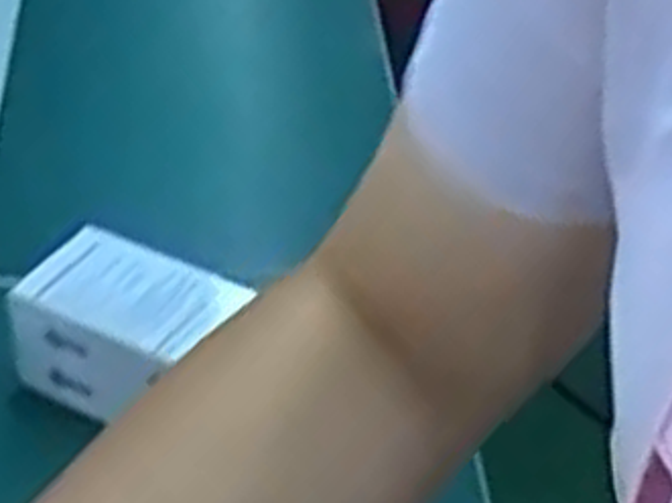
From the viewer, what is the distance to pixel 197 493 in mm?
398

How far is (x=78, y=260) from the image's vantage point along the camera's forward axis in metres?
0.80

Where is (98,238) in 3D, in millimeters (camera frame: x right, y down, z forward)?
(-138, -8, 817)

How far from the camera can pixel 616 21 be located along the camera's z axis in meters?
0.31

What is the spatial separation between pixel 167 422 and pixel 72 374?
1.297ft

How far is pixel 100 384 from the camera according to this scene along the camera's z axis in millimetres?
797

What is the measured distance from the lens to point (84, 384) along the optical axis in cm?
79.8

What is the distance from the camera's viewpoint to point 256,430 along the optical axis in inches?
16.00

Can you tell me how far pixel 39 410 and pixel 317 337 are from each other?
0.42 metres

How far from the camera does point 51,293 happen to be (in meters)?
0.79

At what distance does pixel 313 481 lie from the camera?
0.41 m

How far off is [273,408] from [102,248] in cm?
41.7

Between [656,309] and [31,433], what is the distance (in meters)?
0.56

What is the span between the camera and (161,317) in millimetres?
767

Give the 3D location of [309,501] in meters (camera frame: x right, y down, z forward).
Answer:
(-0.008, 0.072, 0.406)

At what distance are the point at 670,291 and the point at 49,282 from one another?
0.56 m

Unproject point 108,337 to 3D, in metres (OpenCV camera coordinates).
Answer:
(-0.124, 0.047, 0.765)

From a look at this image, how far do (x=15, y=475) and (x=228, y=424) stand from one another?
382mm
